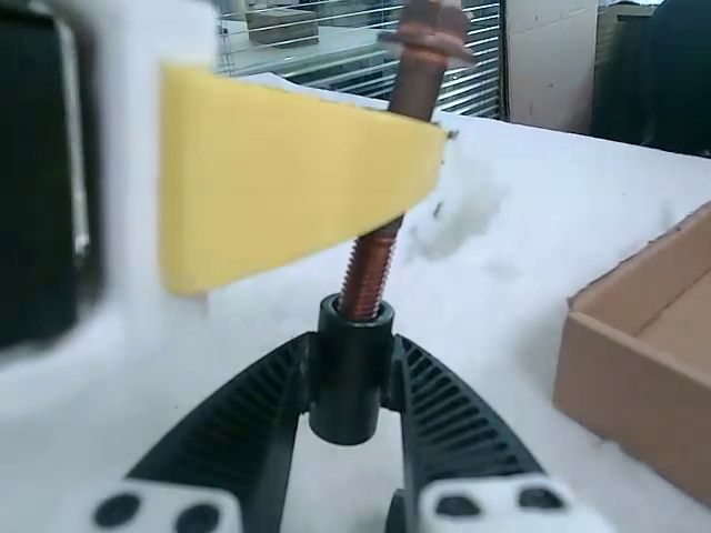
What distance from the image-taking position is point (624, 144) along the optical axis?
39.2 centimetres

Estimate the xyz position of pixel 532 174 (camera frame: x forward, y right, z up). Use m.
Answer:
(0.357, 0.118, 0.066)

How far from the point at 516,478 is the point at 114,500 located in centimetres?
6.0

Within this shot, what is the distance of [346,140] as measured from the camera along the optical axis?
68 millimetres

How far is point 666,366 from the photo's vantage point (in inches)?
5.40

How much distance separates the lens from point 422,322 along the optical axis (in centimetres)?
22.6

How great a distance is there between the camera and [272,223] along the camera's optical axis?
0.061 meters

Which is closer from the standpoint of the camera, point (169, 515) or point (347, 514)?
point (169, 515)

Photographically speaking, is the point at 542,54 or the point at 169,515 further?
the point at 542,54

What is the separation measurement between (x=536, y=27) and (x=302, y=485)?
3.171 feet

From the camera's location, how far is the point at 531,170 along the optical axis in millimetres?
362

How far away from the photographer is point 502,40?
2.859 feet

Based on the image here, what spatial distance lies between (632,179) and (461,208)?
122mm

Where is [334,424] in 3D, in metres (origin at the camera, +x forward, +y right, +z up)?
(0.125, -0.008, -0.039)

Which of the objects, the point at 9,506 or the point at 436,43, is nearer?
the point at 436,43

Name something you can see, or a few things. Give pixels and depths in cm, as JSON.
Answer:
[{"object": "black sleeve", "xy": [350, 389], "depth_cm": 12.2}]

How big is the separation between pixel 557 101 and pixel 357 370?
1071 millimetres

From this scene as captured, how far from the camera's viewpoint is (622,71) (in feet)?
3.788
